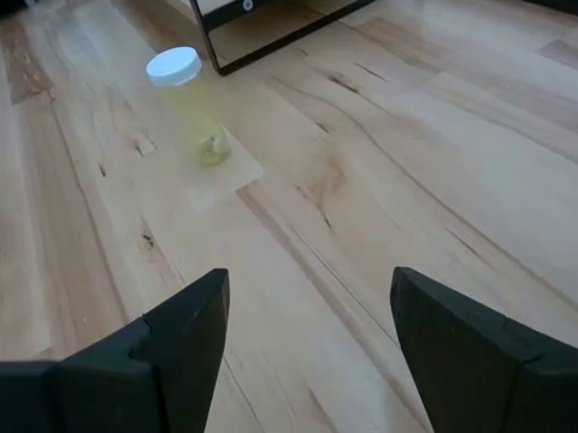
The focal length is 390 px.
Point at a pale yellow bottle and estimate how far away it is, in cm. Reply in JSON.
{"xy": [172, 70], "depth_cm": 18.7}
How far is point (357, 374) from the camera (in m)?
0.141
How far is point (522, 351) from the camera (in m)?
0.061
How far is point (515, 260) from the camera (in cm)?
15.5
